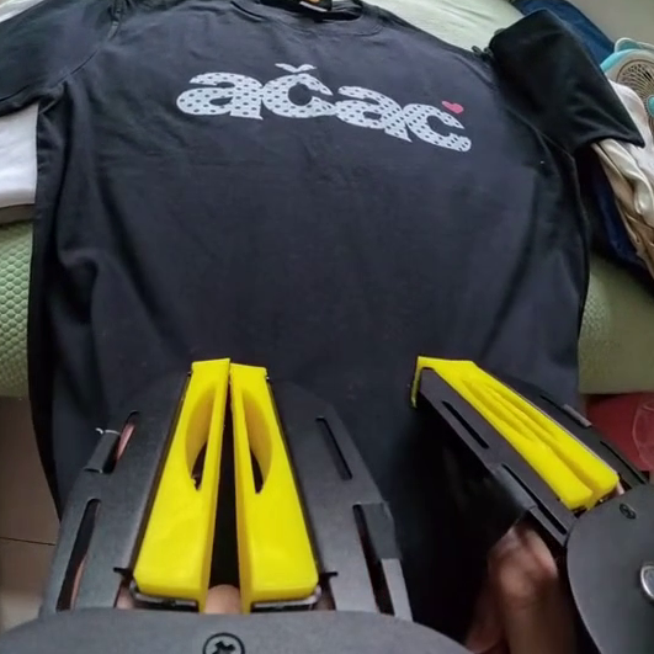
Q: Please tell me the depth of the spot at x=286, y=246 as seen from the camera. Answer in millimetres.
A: 239 millimetres
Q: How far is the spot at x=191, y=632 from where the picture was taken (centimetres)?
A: 3.8 centimetres
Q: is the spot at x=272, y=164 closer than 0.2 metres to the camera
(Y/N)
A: N
